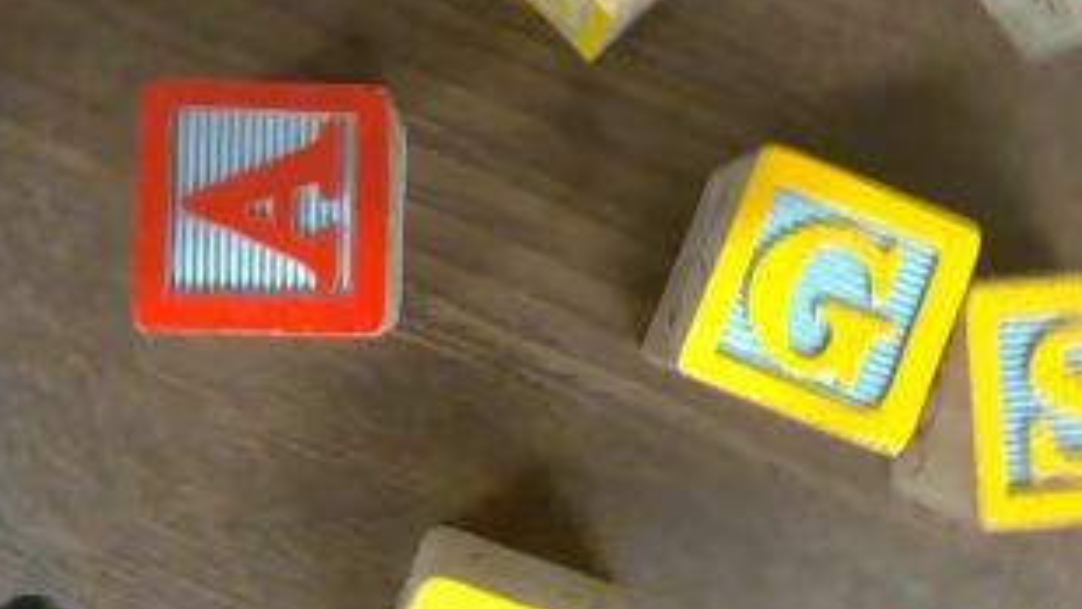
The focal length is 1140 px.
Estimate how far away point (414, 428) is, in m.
0.168
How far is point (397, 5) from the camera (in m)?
0.170
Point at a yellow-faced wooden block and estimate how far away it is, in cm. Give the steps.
Pixel: (810, 302)
Endpoints: (771, 409), (863, 178)
Size in pixels = sqrt((863 - 771)^2 + (409 - 178)^2) = 249 px
True size ≈ 3.1 cm
Depth = focal length * true size / size in pixels = 1140 * 3.1 / 249 = 14.2 cm
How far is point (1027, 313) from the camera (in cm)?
14.3
